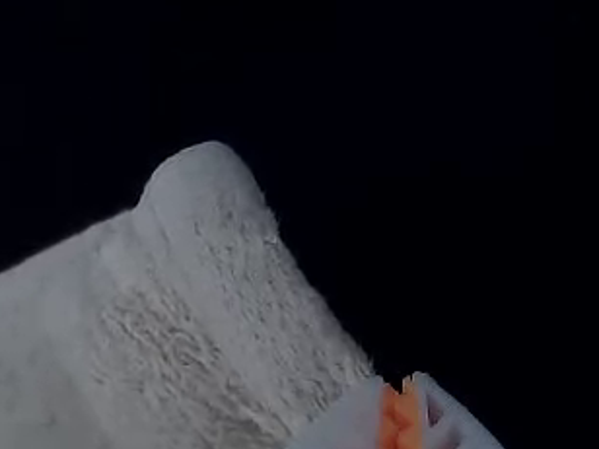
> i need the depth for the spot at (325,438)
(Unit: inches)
5.1 inches
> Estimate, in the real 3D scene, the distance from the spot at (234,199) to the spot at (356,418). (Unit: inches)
2.4 inches
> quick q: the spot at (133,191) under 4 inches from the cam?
no
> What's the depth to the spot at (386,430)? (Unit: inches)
5.1 inches
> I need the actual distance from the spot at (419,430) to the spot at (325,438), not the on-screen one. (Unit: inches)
0.4 inches
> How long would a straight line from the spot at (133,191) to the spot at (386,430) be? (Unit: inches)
4.0 inches
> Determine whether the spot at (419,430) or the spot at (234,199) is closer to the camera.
the spot at (419,430)
